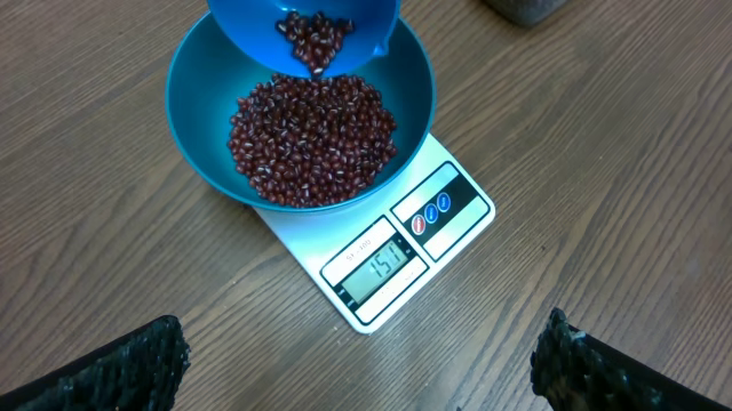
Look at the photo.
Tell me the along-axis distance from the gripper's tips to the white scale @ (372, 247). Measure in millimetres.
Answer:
It's 175 millimetres.
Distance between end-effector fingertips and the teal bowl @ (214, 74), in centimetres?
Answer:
About 24.1 centimetres.
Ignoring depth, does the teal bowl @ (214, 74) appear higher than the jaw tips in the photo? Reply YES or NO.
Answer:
YES.
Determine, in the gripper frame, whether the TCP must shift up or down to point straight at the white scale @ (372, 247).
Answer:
Move the gripper down.
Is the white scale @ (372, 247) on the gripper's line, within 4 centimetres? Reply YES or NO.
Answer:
NO.
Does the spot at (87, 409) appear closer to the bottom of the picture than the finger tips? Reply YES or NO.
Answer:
YES.
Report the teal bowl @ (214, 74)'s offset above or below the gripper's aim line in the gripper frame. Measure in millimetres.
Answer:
You'd move 41 millimetres up.
